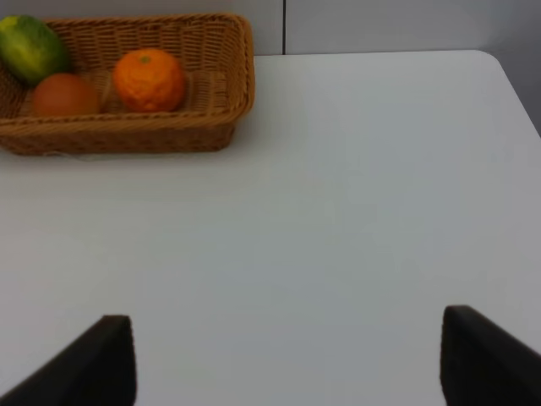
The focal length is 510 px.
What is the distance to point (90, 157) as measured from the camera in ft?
1.794

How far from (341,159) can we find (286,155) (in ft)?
0.192

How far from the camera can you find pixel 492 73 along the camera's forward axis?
64.7 cm

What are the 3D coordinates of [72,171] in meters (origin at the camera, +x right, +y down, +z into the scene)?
(-0.206, -0.034, 0.534)

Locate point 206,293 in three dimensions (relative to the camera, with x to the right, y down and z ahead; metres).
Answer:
(-0.056, 0.075, 0.439)

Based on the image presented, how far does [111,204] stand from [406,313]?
0.961 ft

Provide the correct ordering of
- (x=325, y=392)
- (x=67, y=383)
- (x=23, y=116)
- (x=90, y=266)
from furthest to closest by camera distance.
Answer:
(x=23, y=116), (x=90, y=266), (x=325, y=392), (x=67, y=383)

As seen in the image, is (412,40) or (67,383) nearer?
(67,383)

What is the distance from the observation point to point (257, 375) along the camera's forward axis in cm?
39.2

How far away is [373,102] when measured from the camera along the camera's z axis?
0.609 m

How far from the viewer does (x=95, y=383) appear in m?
0.105

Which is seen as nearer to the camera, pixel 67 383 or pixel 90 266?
pixel 67 383

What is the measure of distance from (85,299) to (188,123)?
0.596 ft

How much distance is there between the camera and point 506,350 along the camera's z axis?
10.5 centimetres

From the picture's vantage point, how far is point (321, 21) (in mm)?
639

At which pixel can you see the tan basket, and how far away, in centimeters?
(128, 130), 48.8 centimeters

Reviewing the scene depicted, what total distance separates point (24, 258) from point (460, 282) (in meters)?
0.383

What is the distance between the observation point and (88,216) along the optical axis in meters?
0.494
